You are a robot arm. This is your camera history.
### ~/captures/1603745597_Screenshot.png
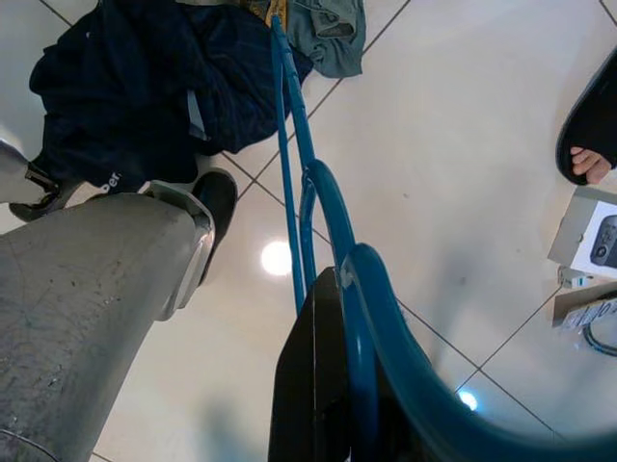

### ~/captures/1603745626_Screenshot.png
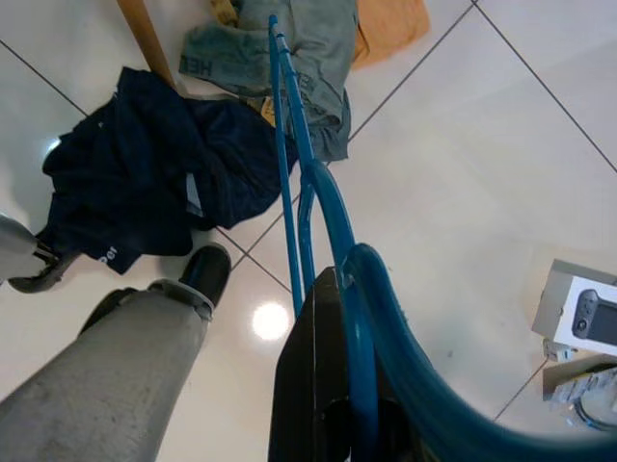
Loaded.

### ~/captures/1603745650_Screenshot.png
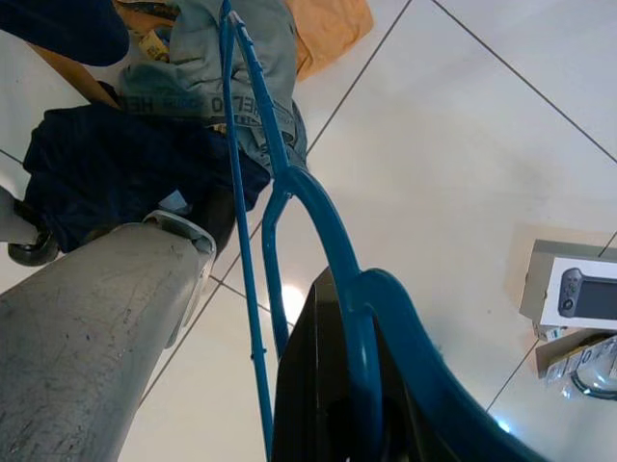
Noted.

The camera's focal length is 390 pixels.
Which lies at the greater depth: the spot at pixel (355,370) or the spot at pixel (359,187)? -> The spot at pixel (359,187) sits farther back.
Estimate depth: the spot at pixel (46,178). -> Roughly 52.8 cm.
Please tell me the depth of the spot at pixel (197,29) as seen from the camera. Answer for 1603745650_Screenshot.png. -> It's about 52.1 cm away.
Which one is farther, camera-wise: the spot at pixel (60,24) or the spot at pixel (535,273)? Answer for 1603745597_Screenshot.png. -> Looks like the spot at pixel (535,273).
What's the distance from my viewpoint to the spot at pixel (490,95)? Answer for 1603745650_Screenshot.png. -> The spot at pixel (490,95) sits about 67.2 cm away.
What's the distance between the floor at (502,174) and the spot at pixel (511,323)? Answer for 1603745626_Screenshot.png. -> It comes to 28.4 cm.
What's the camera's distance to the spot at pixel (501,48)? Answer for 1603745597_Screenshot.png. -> Approximately 61.7 cm.
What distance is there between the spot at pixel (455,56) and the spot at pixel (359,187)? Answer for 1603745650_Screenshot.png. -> 26.9 cm or so.
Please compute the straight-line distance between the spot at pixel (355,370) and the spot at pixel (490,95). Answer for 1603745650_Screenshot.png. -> Close to 72.6 cm.
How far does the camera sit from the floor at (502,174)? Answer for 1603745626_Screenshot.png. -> The camera is 70.3 cm from the floor at (502,174).
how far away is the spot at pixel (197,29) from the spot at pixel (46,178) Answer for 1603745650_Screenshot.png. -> About 28.7 cm.
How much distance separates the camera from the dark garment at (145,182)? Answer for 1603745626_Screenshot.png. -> That's 53.2 cm.
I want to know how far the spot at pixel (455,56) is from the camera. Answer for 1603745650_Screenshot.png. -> Depth: 64.5 cm.
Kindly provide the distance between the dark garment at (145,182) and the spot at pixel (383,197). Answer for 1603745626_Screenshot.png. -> Just about 37.9 cm.
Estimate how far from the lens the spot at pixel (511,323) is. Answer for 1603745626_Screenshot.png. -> Looks like 74.1 cm.
